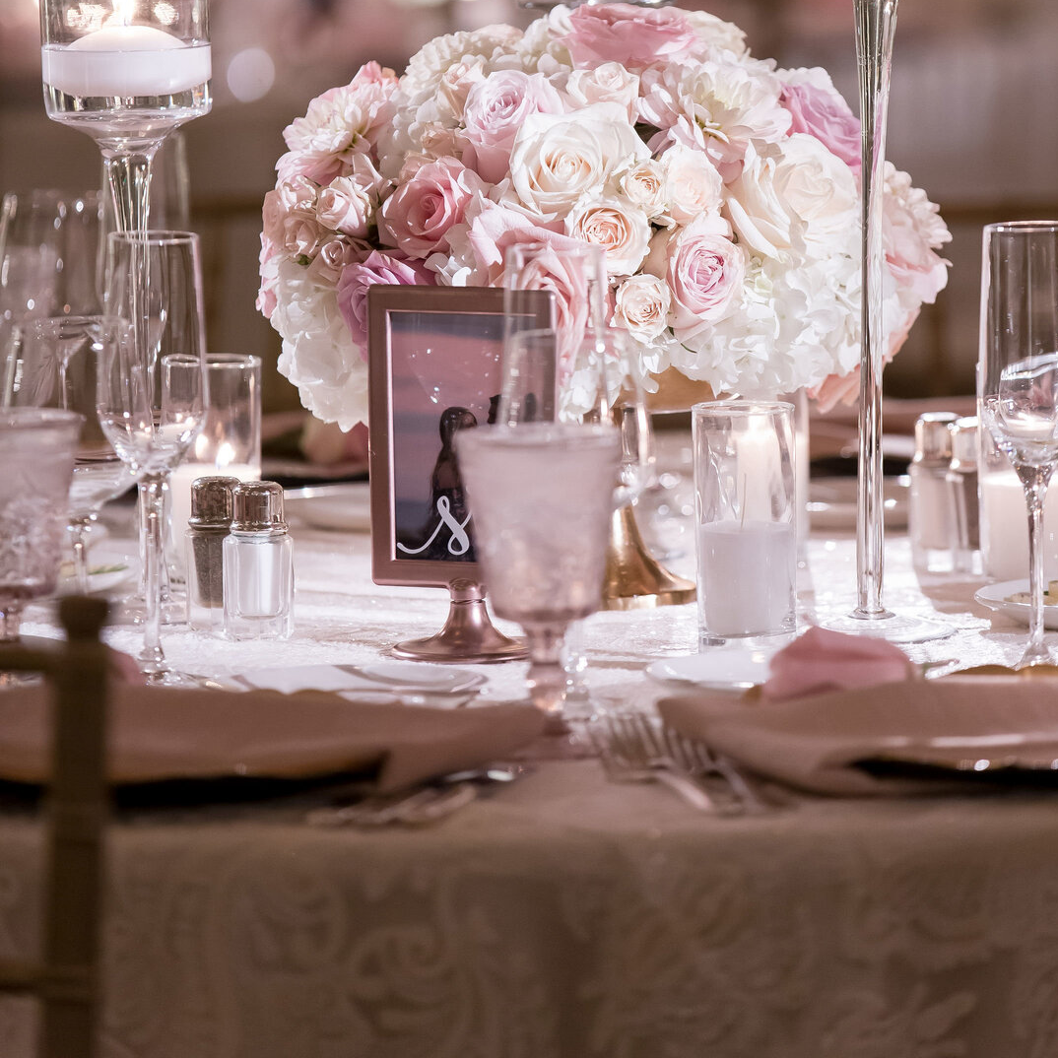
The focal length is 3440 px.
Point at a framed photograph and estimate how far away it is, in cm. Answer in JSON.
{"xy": [429, 419], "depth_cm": 158.7}
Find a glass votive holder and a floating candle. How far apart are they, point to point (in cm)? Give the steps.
Glass votive holder: pixel (745, 521), depth ≈ 157.3 cm
Floating candle: pixel (124, 64), depth ≈ 165.4 cm
Difference in the image plane ≈ 36.3 cm
Depth difference = 165.4 - 157.3 = 8.1 cm
Distance = sqrt(difference in the image plane^2 + depth difference^2) = sqrt(36.3^2 + 8.1^2) = 37.2 cm
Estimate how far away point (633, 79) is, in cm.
165.9
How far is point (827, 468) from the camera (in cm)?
201.7
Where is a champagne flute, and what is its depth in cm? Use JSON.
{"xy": [1030, 370], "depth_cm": 154.9}
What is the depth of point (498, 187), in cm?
161.3
